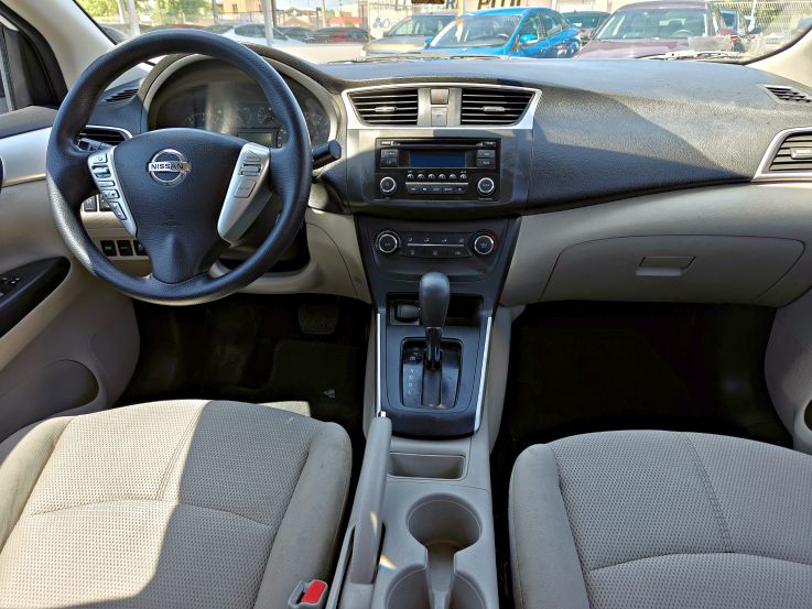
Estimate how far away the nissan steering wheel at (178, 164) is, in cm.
75.6
